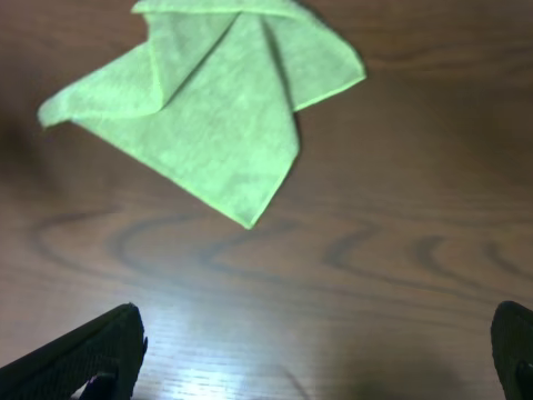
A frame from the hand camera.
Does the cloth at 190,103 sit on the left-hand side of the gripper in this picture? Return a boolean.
True
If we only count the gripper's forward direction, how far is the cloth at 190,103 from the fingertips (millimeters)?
341 mm
